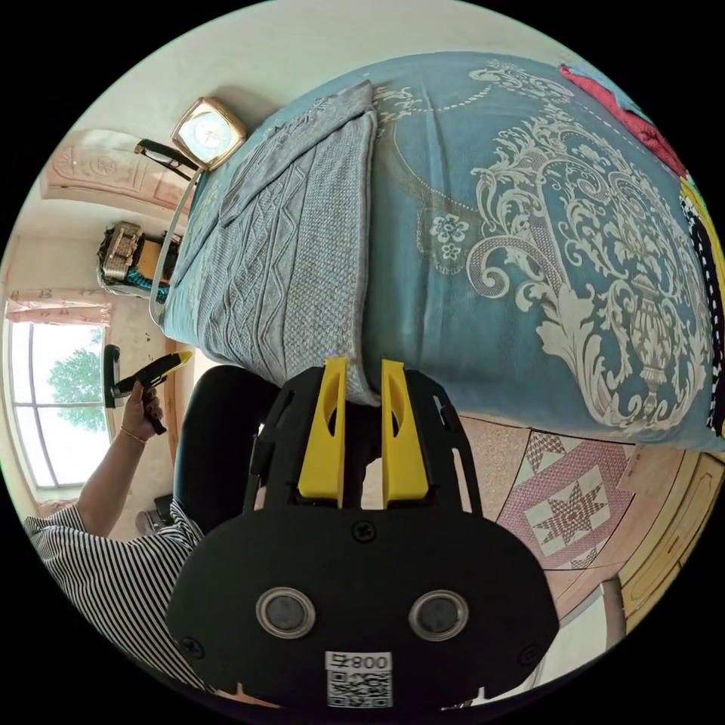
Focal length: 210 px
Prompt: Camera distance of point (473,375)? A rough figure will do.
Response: 17 cm

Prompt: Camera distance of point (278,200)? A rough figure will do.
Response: 31 cm

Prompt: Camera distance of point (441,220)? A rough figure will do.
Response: 18 cm

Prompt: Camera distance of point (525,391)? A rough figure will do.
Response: 15 cm

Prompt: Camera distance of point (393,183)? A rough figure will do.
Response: 21 cm

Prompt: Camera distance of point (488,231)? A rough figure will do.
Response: 16 cm

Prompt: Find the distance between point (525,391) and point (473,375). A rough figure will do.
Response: 5 cm

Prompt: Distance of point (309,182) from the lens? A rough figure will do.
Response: 27 cm

